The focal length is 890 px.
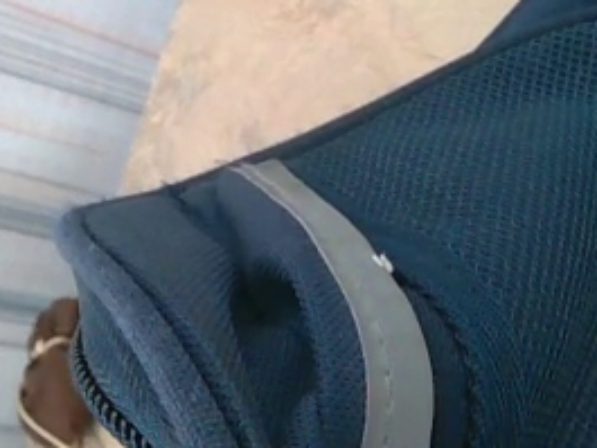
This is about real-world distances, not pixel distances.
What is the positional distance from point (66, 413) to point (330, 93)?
0.298 metres

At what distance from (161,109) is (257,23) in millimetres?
123

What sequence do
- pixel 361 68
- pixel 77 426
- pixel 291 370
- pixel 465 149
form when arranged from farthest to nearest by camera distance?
pixel 77 426, pixel 361 68, pixel 465 149, pixel 291 370

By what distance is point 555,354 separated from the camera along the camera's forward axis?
5.16 inches

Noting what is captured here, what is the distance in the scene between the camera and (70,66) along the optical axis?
0.672m

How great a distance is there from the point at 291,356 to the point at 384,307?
0.015 meters

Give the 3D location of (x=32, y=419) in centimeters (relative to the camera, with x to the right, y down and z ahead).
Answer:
(-18.3, 13.5, 60.7)

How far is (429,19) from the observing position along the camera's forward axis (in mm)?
404

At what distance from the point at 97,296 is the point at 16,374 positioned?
68.2 centimetres

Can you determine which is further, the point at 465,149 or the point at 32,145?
the point at 32,145

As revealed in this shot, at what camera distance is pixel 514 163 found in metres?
0.142

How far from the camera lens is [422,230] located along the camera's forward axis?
0.135 metres

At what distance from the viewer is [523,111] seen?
0.151m

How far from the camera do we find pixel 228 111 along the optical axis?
0.543m

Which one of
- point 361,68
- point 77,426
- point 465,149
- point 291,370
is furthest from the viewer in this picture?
point 77,426

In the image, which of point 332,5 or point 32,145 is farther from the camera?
point 32,145

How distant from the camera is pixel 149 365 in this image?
0.258 ft

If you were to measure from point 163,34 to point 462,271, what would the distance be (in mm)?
606

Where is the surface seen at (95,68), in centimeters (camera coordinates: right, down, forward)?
(-15.5, -11.9, 68.2)

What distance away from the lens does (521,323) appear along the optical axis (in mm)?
130

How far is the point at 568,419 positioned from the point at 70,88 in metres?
0.602

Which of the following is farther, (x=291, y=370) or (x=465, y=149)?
(x=465, y=149)

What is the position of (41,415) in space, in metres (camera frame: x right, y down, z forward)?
(-0.176, 0.131, 0.603)
